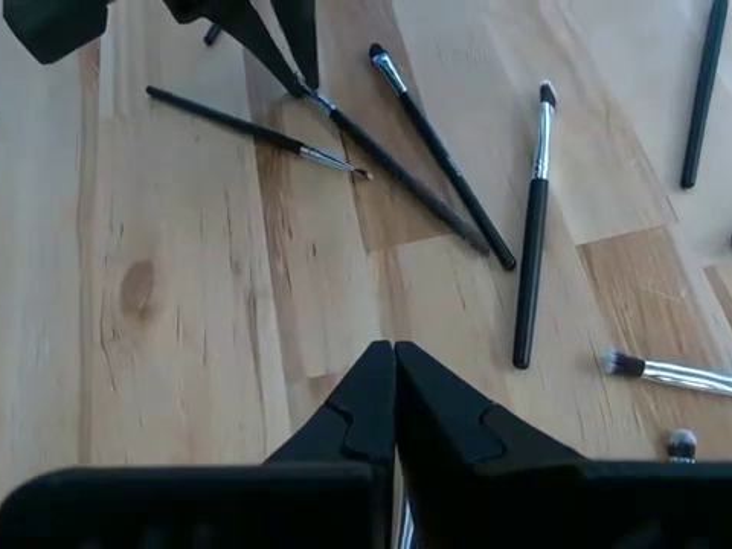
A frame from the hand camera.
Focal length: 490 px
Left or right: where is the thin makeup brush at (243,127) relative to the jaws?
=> left
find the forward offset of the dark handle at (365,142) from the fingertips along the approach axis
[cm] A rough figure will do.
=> 15 centimeters
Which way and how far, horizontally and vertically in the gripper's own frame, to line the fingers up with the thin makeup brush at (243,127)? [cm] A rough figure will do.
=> left 7 centimeters, up 4 centimeters
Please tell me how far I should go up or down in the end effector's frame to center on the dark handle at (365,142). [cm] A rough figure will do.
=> up 3 centimeters
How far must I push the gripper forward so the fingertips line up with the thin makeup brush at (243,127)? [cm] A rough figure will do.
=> 17 centimeters
